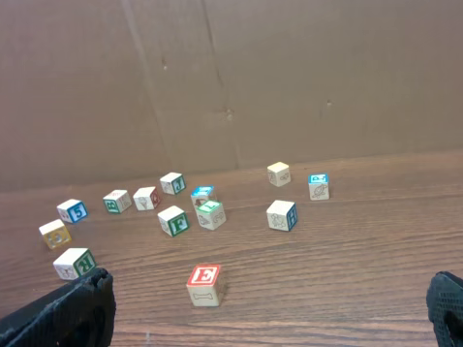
Q1. Suppose the top cube at (279, 177) and the pale wooden cube at (206, 280) trade spots. Would the top cube at (279, 177) then be the one farther right in the image?
A1. no

Q2. If a background remover erased everything farther away than the nearer of the top cube at (279, 177) and the pale wooden cube at (206, 280), would the top cube at (279, 177) survive?
A2. no

Q3. If objects were handed over in order from the top of the image to the bottom, which of the pale wooden cube at (206, 280) or the top cube at (279, 177) would be handed over last?
A3. the pale wooden cube

Q4. To make the pale wooden cube at (206, 280) as far from the camera as the top cube at (279, 177), which way would the pale wooden cube at (206, 280) need to move, away from the camera or toward the camera?
A4. away from the camera

